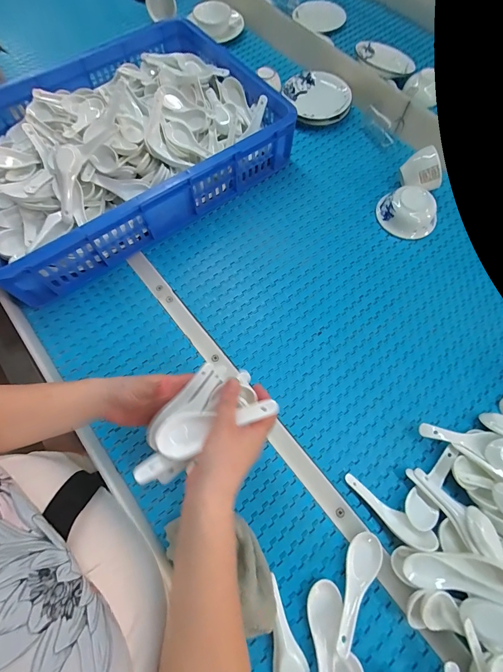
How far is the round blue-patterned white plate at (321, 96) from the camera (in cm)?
70.1
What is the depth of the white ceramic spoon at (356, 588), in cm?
37.2
